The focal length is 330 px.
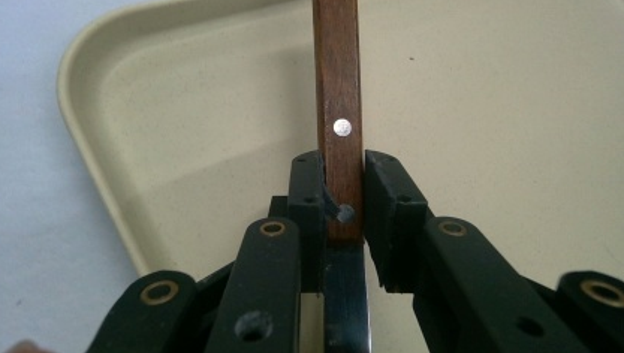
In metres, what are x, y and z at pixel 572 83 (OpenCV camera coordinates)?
(0.162, -0.058, 0.201)

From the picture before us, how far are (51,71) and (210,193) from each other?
70mm

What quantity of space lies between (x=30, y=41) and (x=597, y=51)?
314 mm

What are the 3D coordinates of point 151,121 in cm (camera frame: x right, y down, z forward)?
(-5.7, -2.0, 11.5)

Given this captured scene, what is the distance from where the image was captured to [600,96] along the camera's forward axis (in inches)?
8.13

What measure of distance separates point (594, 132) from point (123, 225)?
0.250 metres

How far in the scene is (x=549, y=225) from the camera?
0.162 metres

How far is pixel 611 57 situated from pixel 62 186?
32.1 cm

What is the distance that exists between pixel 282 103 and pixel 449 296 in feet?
0.319

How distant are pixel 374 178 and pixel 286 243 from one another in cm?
3.3

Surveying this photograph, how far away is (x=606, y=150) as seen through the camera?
19.3 centimetres

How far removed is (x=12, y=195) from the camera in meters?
0.098

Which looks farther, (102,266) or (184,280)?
(102,266)

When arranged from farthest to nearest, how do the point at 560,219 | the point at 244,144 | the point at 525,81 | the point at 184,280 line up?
the point at 525,81
the point at 560,219
the point at 244,144
the point at 184,280

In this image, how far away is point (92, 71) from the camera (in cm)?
10.7

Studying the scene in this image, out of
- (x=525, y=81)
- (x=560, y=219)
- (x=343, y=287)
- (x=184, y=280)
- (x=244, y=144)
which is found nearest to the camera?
(x=184, y=280)

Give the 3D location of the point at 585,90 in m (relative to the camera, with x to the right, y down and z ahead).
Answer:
(0.172, -0.054, 0.204)

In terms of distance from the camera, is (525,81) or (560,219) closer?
(560,219)

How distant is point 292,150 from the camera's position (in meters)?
0.128

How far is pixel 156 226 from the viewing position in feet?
0.350

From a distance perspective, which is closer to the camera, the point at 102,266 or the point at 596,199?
the point at 102,266

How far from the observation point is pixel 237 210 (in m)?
0.115

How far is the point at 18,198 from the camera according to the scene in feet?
0.321
